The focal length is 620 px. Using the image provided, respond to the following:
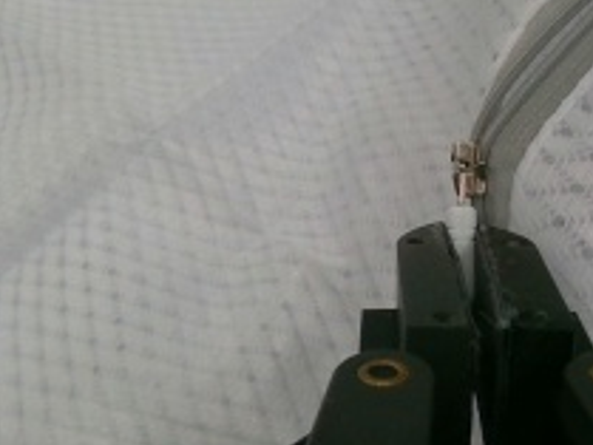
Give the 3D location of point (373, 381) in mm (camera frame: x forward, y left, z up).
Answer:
(72, -9, -19)

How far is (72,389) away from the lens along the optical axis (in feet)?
0.51

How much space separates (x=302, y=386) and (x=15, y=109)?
14.2cm

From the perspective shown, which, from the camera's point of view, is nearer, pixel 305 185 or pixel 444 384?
pixel 444 384

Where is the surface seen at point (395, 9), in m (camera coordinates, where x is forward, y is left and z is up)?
(0.207, -0.034, 0.070)

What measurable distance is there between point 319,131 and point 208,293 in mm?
58

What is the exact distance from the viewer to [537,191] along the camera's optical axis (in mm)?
146

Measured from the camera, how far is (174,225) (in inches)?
6.93

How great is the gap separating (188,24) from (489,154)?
0.13 metres

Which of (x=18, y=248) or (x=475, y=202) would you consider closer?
(x=475, y=202)

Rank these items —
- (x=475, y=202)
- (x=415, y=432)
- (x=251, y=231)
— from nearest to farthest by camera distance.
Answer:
(x=415, y=432) → (x=475, y=202) → (x=251, y=231)

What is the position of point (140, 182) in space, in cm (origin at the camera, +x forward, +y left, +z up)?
(18.8, 4.4, 1.1)

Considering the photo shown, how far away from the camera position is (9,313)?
0.17 meters

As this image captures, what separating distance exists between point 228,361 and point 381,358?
79mm

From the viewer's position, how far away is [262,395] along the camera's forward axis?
5.60 inches

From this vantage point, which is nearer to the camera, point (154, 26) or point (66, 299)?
point (66, 299)

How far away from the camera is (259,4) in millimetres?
225

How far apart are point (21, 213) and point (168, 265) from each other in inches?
2.03

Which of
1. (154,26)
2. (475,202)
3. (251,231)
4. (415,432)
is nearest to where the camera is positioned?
(415,432)

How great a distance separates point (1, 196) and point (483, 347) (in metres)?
0.16

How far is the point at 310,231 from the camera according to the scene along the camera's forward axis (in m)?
0.17

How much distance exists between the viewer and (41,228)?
18.6 cm

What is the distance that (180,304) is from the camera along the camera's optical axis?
16.1cm
